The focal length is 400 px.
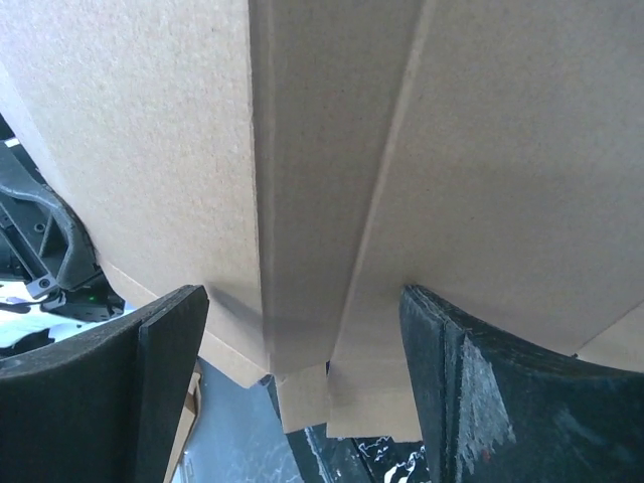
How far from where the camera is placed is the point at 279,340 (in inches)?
5.77

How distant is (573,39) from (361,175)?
2.11 inches

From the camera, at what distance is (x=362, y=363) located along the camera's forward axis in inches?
6.63

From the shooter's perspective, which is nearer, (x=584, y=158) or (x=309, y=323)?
(x=584, y=158)

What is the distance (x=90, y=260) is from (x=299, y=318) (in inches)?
6.04

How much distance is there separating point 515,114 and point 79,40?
0.117 meters

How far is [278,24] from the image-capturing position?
70mm

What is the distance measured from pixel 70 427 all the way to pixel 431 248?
0.336ft

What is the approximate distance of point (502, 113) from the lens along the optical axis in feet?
0.308

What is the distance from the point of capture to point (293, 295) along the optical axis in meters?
0.129

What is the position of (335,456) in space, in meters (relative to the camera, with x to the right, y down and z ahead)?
(0.016, 0.266, 0.496)

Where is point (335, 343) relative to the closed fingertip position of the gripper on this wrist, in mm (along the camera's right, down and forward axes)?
(13, 22, 7)

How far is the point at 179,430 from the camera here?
37.73 inches

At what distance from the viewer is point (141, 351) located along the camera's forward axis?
93 mm

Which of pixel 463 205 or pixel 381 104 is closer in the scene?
pixel 381 104

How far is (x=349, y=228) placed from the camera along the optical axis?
113 mm

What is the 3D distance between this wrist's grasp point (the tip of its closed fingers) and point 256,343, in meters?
0.029

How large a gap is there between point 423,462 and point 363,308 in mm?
321

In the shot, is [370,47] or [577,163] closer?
[370,47]

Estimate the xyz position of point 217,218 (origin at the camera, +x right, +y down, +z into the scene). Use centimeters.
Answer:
(-3.1, -0.8, 11.6)

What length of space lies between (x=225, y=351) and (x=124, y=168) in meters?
0.091

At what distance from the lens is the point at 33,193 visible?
0.208m

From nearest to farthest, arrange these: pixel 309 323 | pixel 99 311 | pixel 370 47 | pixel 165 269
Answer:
1. pixel 370 47
2. pixel 309 323
3. pixel 165 269
4. pixel 99 311

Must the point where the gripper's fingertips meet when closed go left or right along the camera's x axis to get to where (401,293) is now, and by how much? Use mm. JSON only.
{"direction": "right", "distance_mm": 37}

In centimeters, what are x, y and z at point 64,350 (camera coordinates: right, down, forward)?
(-5.3, 2.2, 8.0)

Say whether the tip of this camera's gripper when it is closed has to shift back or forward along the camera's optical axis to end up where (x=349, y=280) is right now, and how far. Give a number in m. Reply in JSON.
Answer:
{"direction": "back", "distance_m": 0.020}

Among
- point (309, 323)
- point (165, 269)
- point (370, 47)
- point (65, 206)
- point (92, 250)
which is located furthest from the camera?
point (92, 250)
